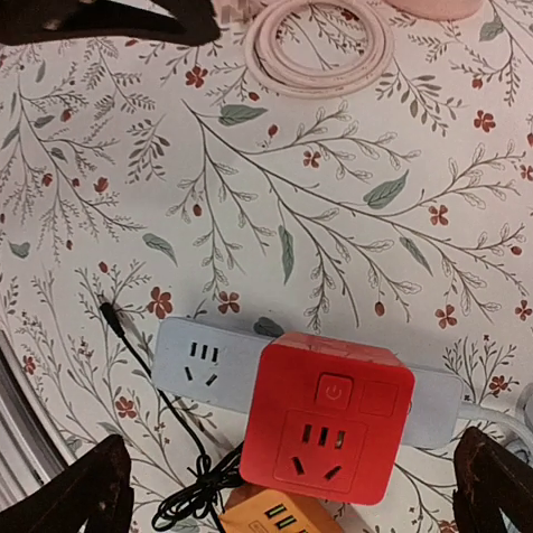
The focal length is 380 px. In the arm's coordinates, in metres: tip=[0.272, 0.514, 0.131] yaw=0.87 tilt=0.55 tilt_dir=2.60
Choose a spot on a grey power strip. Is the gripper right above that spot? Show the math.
Grey power strip: pixel (204, 364)
Spot straight below the gripper: (302, 416)
Offset right in the image ≈ -0.057 m
Offset up in the image ≈ 0.010 m
Image right, in the arm's axes = (cos(yaw), sin(yaw)) = (cos(0.87), sin(0.87)) = (0.645, 0.764)
Image up, in the arm's axes = (-sin(yaw), cos(yaw)) = (-0.764, 0.645)
Move = offset right × image right + offset up × image up = -0.057 × (0.645, 0.764) + 0.010 × (-0.764, 0.645) = (-0.044, -0.037) m
Goal = tip + move = (0.272, 0.514) + (-0.044, -0.037) = (0.228, 0.477) m
Length of the move = √((-0.044)² + (-0.037)²) = 0.057 m
Lined up (within 0.02 m)? 0.057 ≥ 0.02, so no
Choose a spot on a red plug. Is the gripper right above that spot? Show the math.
Red plug: pixel (332, 399)
Spot straight below the gripper: (302, 416)
Offset right in the image ≈ 0.011 m
Offset up in the image ≈ 0.007 m
Image right, in the arm's axes = (cos(yaw), sin(yaw)) = (cos(0.87), sin(0.87)) = (0.645, 0.764)
Image up, in the arm's axes = (-sin(yaw), cos(yaw)) = (-0.764, 0.645)
Move = offset right × image right + offset up × image up = 0.011 × (0.645, 0.764) + 0.007 × (-0.764, 0.645) = (0.002, 0.013) m
Goal = tip + move = (0.272, 0.514) + (0.002, 0.013) = (0.274, 0.527) m
Length of the move = √(0.002² + 0.013²) = 0.013 m
Lined up (within 0.02 m)? 0.013 < 0.02, so yes
